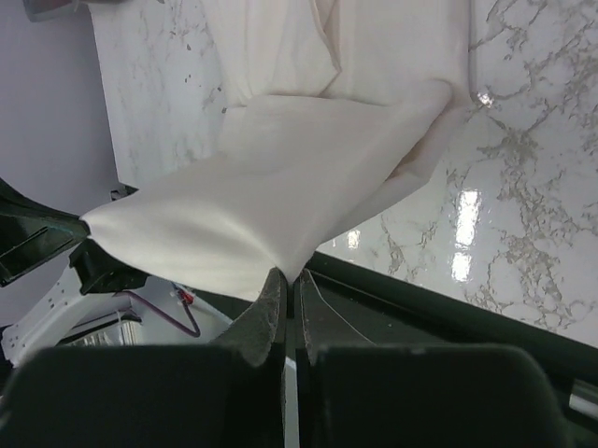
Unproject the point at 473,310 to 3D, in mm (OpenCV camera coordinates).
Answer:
(130, 63, 269)

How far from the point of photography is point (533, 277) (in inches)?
9.15

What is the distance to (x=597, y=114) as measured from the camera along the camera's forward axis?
0.192 m

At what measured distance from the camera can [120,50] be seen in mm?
612

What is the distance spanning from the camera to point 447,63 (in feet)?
0.766

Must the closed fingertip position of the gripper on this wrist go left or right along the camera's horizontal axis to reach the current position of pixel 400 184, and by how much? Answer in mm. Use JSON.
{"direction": "right", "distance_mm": 59}

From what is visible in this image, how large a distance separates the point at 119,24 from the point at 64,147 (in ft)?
0.942

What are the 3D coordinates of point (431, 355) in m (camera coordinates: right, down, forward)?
(0.012, 0.012, 0.033)

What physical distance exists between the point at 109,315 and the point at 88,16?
1.974 feet

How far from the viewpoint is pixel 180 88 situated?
1.621 feet

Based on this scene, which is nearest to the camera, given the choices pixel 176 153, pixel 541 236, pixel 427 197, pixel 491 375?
pixel 491 375

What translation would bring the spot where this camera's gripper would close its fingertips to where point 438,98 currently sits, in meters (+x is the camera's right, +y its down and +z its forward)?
(0.089, -0.099, 0.075)

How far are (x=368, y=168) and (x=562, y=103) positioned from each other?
11.9 cm

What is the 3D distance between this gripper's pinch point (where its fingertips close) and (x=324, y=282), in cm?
23.7

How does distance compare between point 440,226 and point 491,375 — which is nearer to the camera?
point 491,375

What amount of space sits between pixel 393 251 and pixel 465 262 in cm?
6.0

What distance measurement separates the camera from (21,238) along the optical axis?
0.320 meters

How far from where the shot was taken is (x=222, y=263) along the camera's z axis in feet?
0.588

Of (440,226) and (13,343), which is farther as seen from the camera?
(13,343)

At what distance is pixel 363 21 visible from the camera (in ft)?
0.889

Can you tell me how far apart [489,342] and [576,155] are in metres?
0.142

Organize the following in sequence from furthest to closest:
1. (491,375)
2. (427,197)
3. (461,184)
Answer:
(427,197) → (461,184) → (491,375)

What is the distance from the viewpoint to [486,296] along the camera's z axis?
25.8 cm

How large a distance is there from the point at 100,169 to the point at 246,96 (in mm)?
551

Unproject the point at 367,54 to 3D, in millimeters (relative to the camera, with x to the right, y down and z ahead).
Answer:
(54, -130, 276)

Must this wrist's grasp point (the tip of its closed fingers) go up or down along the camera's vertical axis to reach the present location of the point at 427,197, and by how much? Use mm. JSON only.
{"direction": "up", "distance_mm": 41}
